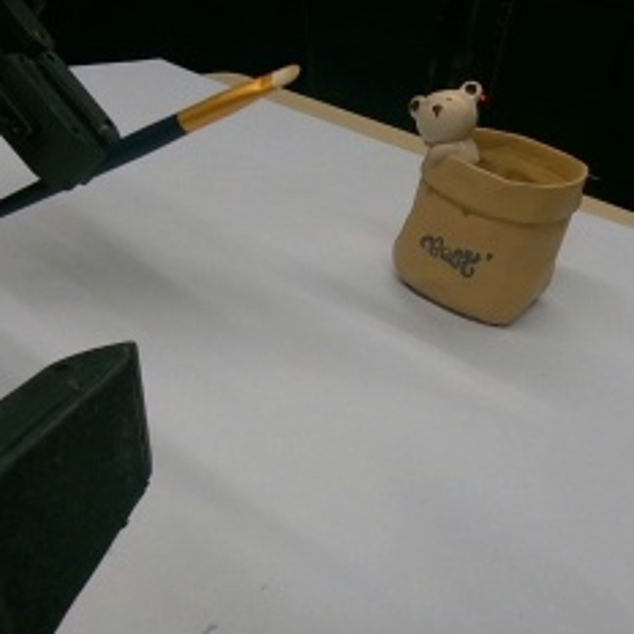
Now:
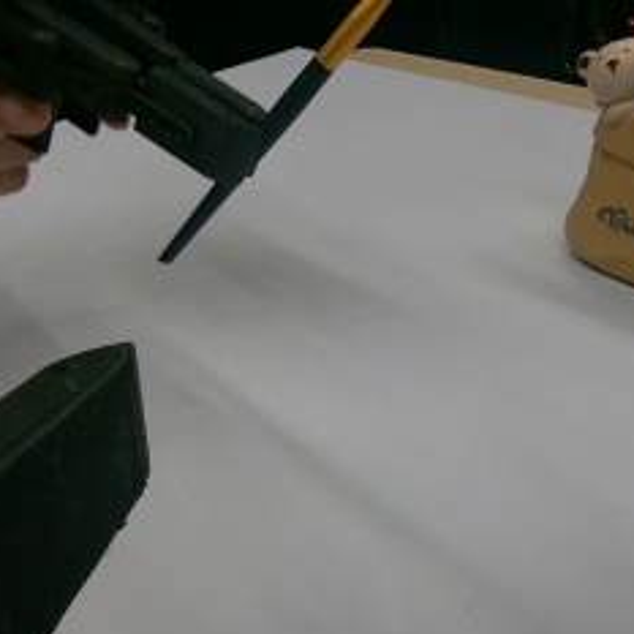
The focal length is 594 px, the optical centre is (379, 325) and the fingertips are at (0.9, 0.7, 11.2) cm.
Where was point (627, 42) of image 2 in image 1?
[450, 93]
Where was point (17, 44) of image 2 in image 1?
out of view
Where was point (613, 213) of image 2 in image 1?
[433, 241]
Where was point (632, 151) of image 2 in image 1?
[450, 186]
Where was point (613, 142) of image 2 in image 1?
[435, 178]
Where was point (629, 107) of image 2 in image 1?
[450, 148]
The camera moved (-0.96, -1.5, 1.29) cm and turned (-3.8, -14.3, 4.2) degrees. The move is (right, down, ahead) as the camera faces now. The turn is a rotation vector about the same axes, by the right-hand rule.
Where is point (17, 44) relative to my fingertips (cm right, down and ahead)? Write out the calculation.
Same point in image 1: out of view, so can't triangulate
Depth ≈ 16.6 cm
Right of the camera = (x - centre x) * depth / focal length = (17 - 379) * 16.6 / 594 = -10.1 cm
Down from the camera = (y - centre y) * depth / focal length = (44 - 325) * 16.6 / 594 = -7.9 cm
Offset = (right, down, depth) - fingertips = (-10.1, -7.9, 16.6) - (0.9, 0.7, 11.2) = (-11.0, -8.6, 5.4) cm
Between the fingers? no
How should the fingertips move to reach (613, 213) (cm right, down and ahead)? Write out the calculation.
Same point in image 1: (433, 241)
Lens distortion: small
Corrected for the turn = (433, 241) rotated by (3.8, 14.3, -4.2) degrees = (582, 185)
Shift in x = 582 - 613 = -31 px
Pixels from centre = 582 - 379 = 203 px
Depth = (focal length * move right - pixels from centre * move ahead) / shift = (594 * (-0.96) - 203 * 1.29) / (-31) = (-570.24 - 261.87) / (-31) = -832.11 / (-31) = 26.8 cm
Right of the camera = (x - centre x) * depth / focal length = (613 - 379) * 26.8 / 594 = 10.6 cm
Down from the camera = (y - centre y) * depth / focal length = (213 - 325) * 26.8 / 594 = -5.1 cm
Offset = (right, down, depth) - fingertips = (10.6, -5.1, 26.8) - (0.9, 0.7, 11.2) = (9.7, -5.8, 15.6) cm
Between the fingers? no
